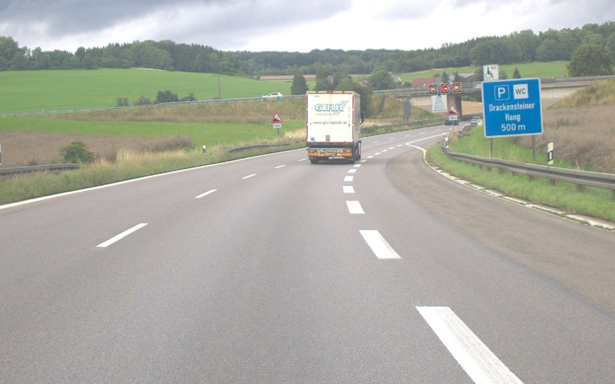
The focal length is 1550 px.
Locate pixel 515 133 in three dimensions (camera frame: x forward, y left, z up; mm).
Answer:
(66084, -8906, 2480)

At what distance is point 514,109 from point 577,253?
46.2m

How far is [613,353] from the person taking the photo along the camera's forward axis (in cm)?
1122

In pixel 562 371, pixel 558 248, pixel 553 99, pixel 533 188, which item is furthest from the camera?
pixel 553 99

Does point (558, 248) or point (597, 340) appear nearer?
point (597, 340)

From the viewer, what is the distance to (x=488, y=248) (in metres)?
21.6

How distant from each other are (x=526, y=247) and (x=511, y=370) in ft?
37.5

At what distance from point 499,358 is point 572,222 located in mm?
16937

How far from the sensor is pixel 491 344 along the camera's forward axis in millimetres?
11558

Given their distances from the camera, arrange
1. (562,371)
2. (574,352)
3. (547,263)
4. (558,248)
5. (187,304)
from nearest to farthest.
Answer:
1. (562,371)
2. (574,352)
3. (187,304)
4. (547,263)
5. (558,248)

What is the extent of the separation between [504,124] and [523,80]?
6.77 feet

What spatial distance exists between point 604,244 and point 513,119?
145ft

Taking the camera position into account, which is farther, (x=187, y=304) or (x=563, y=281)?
(x=563, y=281)

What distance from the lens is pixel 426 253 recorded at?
2060 centimetres

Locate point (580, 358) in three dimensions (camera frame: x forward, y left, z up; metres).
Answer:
(10.93, -1.92, -1.17)

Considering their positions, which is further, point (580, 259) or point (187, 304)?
point (580, 259)

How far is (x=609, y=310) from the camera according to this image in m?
13.9

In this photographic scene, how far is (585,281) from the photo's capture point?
1670 cm

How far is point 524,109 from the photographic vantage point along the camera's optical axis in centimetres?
6591

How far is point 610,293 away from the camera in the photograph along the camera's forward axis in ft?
50.5

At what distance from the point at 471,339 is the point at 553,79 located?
55.0m

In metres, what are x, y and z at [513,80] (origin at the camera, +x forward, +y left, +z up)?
(65.91, -8.78, 4.75)

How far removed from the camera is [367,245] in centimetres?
2202
